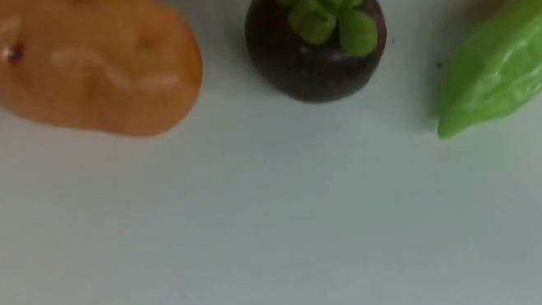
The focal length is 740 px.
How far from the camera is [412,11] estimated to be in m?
0.42

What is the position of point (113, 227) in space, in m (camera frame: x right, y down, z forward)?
(-0.065, 0.032, 0.323)

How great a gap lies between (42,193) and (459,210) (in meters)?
0.21

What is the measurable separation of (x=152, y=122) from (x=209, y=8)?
0.341ft

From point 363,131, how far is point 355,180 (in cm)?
2.8

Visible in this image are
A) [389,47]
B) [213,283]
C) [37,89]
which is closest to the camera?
[37,89]

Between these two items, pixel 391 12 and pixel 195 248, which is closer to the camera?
pixel 195 248

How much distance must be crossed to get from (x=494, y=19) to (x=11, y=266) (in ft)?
0.88

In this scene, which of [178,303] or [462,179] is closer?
[178,303]

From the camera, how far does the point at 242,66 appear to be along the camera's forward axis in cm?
37.1

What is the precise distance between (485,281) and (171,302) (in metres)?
0.17

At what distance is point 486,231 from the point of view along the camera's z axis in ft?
1.29

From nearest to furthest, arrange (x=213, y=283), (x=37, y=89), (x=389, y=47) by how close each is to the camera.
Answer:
(x=37, y=89), (x=213, y=283), (x=389, y=47)

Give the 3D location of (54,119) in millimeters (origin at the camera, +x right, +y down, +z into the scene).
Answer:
(-76, -11, 277)

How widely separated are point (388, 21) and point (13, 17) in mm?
212

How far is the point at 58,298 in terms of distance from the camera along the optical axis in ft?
1.00

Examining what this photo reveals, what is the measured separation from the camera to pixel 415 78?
0.41m

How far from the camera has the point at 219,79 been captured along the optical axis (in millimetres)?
363

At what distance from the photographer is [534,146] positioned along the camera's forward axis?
427 mm

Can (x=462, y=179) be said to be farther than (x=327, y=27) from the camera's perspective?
Yes

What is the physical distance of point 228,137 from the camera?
0.36 m

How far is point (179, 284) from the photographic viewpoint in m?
0.33

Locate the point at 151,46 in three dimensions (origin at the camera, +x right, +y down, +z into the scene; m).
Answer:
(-0.044, -0.039, 0.284)
